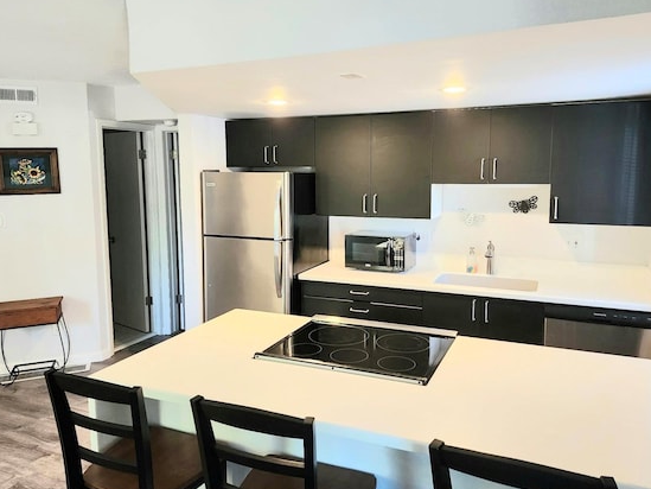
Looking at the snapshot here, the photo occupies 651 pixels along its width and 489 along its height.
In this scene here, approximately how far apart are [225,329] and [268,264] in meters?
1.48

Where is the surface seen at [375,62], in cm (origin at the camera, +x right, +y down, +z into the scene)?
(22, -80, 220)

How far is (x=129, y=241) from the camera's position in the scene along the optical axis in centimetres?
530

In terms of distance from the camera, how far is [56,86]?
4171 mm

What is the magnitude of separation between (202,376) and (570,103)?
2.88m

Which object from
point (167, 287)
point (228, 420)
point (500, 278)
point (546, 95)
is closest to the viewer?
point (228, 420)

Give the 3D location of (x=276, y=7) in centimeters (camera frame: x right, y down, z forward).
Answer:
(-20, -97, 206)

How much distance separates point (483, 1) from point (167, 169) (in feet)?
12.9

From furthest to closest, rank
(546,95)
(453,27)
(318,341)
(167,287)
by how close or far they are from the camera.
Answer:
1. (167,287)
2. (546,95)
3. (318,341)
4. (453,27)

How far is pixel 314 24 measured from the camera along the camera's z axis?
6.60 feet

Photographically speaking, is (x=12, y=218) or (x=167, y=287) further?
(x=167, y=287)

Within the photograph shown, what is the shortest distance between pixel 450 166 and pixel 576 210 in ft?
2.97

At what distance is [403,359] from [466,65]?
1325mm

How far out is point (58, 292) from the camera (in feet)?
14.4

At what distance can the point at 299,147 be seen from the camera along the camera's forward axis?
417 cm

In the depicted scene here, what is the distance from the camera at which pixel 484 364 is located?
201 centimetres

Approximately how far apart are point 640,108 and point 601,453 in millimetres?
2568

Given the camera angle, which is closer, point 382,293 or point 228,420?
point 228,420

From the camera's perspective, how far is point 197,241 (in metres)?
4.24

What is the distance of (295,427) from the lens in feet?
4.50

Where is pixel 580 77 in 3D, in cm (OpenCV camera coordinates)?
(128, -84, 252)

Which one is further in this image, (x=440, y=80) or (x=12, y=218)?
(x=12, y=218)

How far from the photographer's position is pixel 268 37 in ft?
6.92
